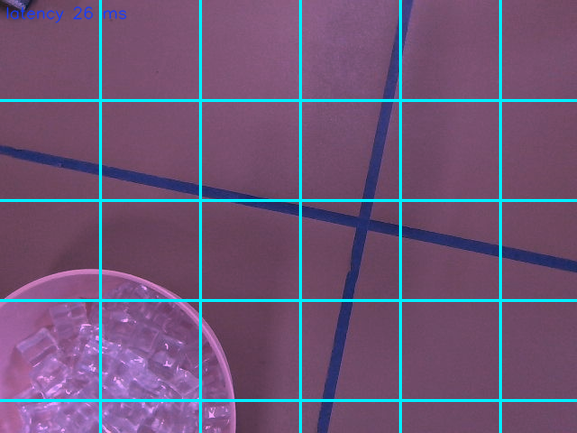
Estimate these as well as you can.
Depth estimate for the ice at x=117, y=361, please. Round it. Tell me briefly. It's about 32 cm away.
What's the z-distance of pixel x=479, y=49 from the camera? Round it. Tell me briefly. It's 39 cm away.
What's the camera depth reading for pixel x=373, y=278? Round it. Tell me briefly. Around 37 cm.
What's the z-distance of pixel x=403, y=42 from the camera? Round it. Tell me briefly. I'd say 39 cm.
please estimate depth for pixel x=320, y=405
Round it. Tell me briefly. That's 37 cm.
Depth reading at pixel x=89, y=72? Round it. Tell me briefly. 40 cm, roughly.
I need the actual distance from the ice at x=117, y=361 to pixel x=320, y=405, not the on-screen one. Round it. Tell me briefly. I'd say 17 cm.
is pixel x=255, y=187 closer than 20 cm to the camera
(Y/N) N.
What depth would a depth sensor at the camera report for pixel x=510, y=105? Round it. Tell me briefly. Pixel x=510, y=105 sits about 38 cm away.
